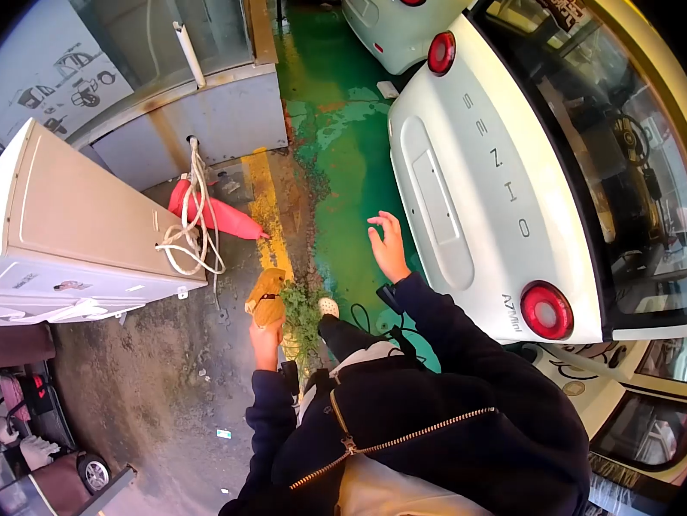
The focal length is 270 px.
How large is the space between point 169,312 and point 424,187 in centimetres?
149.4

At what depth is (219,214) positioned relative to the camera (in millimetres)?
1319

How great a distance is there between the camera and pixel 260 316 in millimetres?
473

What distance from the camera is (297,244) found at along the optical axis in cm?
144.1

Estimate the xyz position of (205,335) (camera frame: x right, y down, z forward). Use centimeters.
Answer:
(-78.4, 43.2, 130.9)

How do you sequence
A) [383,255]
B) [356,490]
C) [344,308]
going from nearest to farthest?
[356,490] → [383,255] → [344,308]

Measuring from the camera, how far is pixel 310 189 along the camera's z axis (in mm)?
1485

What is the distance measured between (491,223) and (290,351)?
1081mm

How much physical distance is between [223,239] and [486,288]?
52.02 inches

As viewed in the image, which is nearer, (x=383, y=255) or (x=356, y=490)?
(x=356, y=490)

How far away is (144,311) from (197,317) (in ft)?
1.26

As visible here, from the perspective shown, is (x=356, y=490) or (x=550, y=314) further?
(x=550, y=314)

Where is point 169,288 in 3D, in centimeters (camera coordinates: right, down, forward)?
(-99.3, 15.5, 126.3)

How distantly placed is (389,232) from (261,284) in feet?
0.89

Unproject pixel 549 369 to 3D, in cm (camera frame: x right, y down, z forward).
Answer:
(90.6, 45.8, 81.1)

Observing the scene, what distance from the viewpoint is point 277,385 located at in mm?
453

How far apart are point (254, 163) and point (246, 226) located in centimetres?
42.4

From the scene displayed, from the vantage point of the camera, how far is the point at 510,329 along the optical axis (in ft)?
2.38

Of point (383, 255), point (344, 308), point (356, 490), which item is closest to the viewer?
point (356, 490)

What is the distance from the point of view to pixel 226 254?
1380mm

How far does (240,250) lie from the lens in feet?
4.60

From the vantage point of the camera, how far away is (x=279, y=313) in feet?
1.61
